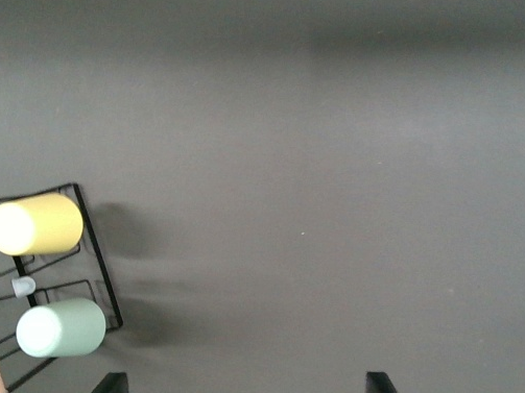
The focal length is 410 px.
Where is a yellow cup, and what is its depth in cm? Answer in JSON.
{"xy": [39, 224], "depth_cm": 45.1}
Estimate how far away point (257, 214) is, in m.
0.559
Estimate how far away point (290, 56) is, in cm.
51.5
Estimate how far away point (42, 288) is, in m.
0.613
